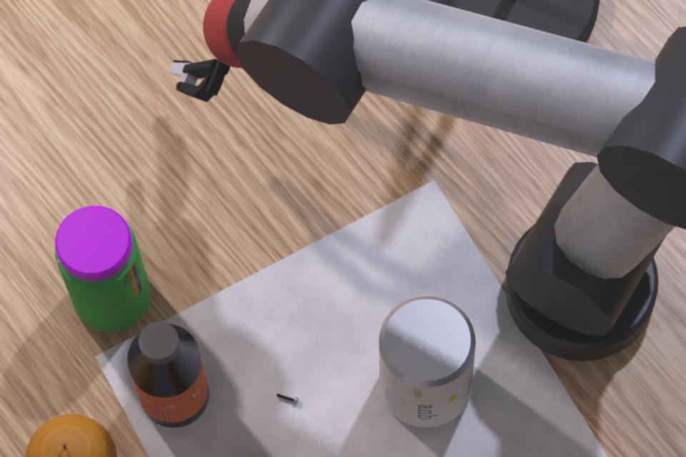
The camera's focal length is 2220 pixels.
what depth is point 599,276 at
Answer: Relative to the camera, point 599,276 sits at a depth of 1.67 metres.
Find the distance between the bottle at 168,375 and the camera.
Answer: The camera is separated from the bottle at 168,375 by 1.69 metres.
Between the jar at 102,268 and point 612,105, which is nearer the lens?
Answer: When point 612,105 and the jar at 102,268 are compared by distance to the camera, the closer is point 612,105.
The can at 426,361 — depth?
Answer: The can at 426,361 sits 1.68 metres from the camera.
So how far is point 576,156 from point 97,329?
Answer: The direct distance between point 576,156 and point 97,329 works out to 0.42 metres.
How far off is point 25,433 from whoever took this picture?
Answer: Looking through the camera, point 25,433 is about 1.78 metres away.
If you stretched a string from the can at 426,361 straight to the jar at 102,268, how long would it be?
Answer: Straight-line distance, the can at 426,361 to the jar at 102,268: 0.26 metres.
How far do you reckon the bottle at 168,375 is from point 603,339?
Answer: Measured point to point, the bottle at 168,375 and point 603,339 are 0.35 metres apart.
